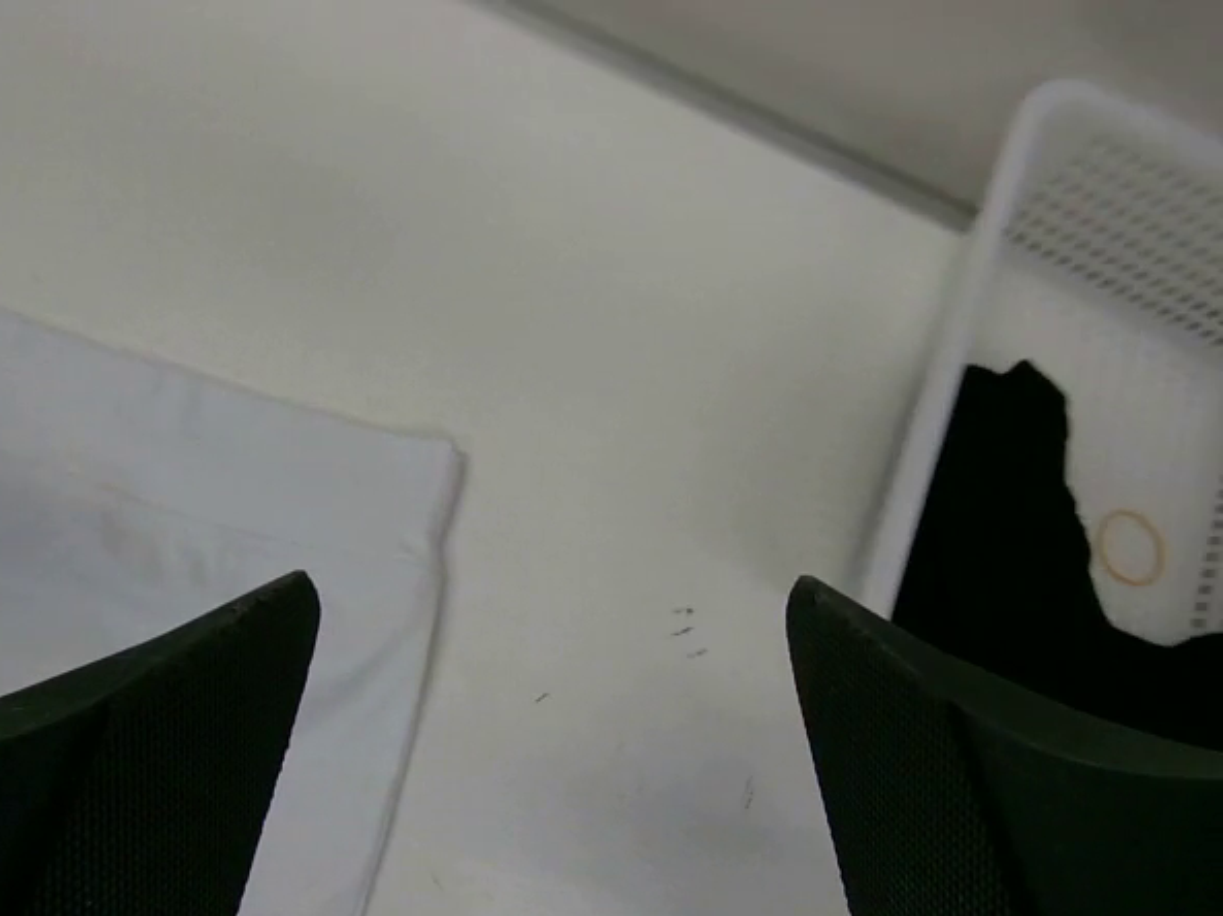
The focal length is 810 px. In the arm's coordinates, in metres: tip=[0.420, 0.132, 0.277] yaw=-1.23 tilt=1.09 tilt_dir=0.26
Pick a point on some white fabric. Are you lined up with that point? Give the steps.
White fabric: pixel (97, 496)
Spot straight below the gripper: (486, 635)
Error right in the image ~ -0.189 m
Error up in the image ~ 0.063 m
Image right, in the arm's axes = (cos(yaw), sin(yaw)) = (cos(-1.23), sin(-1.23)) = (0.334, -0.942)
Image up, in the arm's axes = (-sin(yaw), cos(yaw)) = (0.942, 0.334)
Move = error right * image right + error up * image up = -0.189 * (0.334, -0.942) + 0.063 * (0.942, 0.334) = (-0.004, 0.199) m
Goal = tip + move = (0.420, 0.132) + (-0.004, 0.199) = (0.416, 0.331) m
Length of the move = sqrt((-0.004)**2 + 0.199**2) = 0.199 m
Lined up (within 0.02 m)? 0.199 >= 0.02, so no
